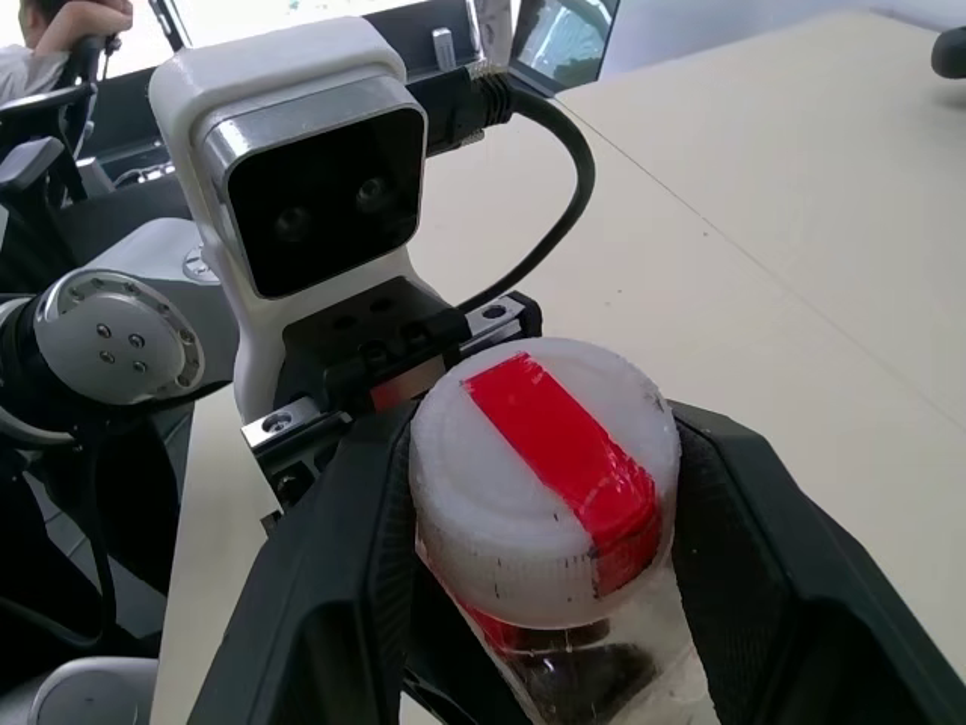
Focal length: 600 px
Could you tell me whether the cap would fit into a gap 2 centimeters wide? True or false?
false
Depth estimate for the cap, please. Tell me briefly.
Roughly 8.0 centimeters.
